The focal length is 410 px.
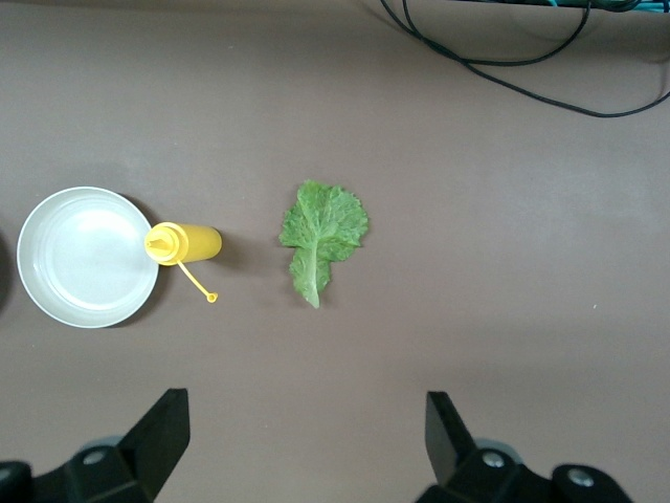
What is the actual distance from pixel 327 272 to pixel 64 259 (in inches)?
14.93

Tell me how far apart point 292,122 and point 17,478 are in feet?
1.75

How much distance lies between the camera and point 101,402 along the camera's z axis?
1.963ft

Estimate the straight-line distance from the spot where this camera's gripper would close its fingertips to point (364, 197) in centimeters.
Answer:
44.4

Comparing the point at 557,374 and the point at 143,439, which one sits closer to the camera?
the point at 143,439

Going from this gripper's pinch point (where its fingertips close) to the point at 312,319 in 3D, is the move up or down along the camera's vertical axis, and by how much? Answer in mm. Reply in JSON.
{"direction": "down", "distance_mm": 36}

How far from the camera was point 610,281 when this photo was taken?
59.0 cm

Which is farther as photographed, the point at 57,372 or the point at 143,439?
the point at 57,372

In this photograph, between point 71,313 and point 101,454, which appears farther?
point 71,313

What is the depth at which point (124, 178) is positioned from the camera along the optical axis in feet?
1.90

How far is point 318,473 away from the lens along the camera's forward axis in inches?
23.85

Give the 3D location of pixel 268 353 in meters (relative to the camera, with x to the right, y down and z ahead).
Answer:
(-0.101, 0.147, 0.595)

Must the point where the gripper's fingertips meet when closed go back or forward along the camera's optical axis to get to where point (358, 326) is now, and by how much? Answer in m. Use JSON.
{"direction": "forward", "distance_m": 0.429}

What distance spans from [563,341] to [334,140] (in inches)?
17.56

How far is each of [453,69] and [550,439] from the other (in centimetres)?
56.2

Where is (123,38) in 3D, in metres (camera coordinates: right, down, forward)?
(-0.305, -0.305, 0.570)

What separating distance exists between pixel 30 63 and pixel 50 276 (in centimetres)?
30.4

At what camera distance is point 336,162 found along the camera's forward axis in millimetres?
579

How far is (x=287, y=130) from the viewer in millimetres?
576

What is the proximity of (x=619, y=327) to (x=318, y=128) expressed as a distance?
52.9 cm

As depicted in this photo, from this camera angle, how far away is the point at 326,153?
0.58 m

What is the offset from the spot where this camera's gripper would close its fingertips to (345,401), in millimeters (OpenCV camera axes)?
(23, 160, 436)

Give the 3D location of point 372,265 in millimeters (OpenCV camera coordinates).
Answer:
(50, 18, 588)

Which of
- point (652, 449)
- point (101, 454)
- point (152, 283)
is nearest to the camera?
point (101, 454)

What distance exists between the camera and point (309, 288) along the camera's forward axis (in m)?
0.57

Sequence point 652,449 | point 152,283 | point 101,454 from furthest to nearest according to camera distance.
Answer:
1. point 652,449
2. point 152,283
3. point 101,454

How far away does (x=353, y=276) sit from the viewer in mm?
589
